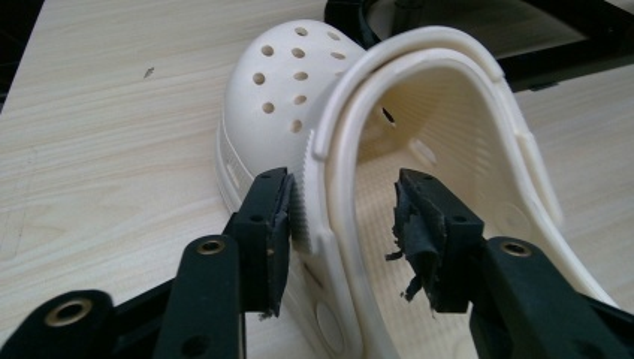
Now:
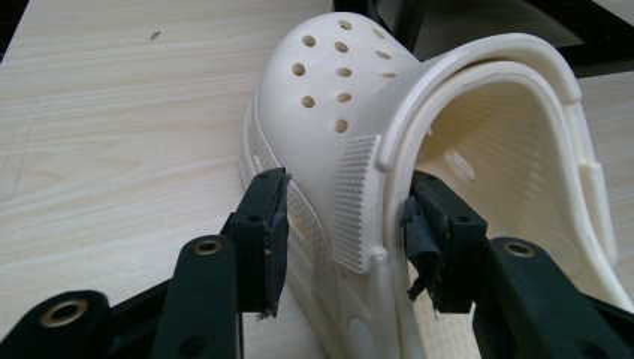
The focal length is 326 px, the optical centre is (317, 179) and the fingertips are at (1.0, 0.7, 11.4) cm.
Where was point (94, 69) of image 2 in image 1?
[91, 113]
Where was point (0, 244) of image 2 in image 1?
[4, 307]
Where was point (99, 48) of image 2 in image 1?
[95, 90]
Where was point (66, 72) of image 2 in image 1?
[64, 118]
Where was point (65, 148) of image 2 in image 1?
[65, 199]
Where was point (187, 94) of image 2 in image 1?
[184, 131]
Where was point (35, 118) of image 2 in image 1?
[35, 170]
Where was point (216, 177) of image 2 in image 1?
[217, 216]
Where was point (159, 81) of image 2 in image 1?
[155, 119]
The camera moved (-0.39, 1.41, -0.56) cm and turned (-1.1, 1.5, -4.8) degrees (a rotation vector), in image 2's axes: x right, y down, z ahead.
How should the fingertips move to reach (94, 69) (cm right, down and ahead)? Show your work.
Match in image 1: (91, 113)
Lens distortion: small
Without the rotation = (91, 113) rotated by (1.1, -1.5, 4.8) degrees = (84, 86)
Shift in y = 86 − 69 = 17 px
Pixels from centre = 86 − 179 = -93 px
Depth = (focal length × move down − pixels from centre × move ahead) ÷ shift = (326 × 1.41 − (-93) × (-0.56)) ÷ 17 = (459.66 − 52.08) ÷ 17 = 407.58 ÷ 17 = 24.0 cm
Right of the camera ≈ -16.6 cm
Down from the camera ≈ -8.2 cm
From the fingertips = (right, down, depth) − fingertips = (-16.6, -8.2, 24.0) − (1.0, 0.7, 11.4) = (-17.6, -8.9, 12.6) cm
Between the fingers? no
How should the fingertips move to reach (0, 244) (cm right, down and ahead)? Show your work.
Match in image 1: (4, 307)
Lens distortion: small
Without the rotation = (4, 307) rotated by (1.1, -1.5, 4.8) degrees = (-20, 276)
Shift in y = 276 − 244 = 32 px
Pixels from centre = 276 − 179 = 97 px
Depth = (focal length × move down − pixels from centre × move ahead) ÷ shift = (326 × 1.41 − 97 × (-0.56)) ÷ 32 = (459.66 − (-54.32)) ÷ 32 = 513.98 ÷ 32 = 16.1 cm
Right of the camera = (x − centre x) × depth ÷ focal length = (0 − 317) × 16.1 ÷ 326 = -15.7 cm
Down from the camera = (y − centre y) × depth ÷ focal length = (244 − 179) × 16.1 ÷ 326 = 3.2 cm
From the fingertips = (right, down, depth) − fingertips = (-15.7, 3.2, 16.1) − (1.0, 0.7, 11.4) = (-16.7, 2.5, 4.7) cm
Between the fingers? no
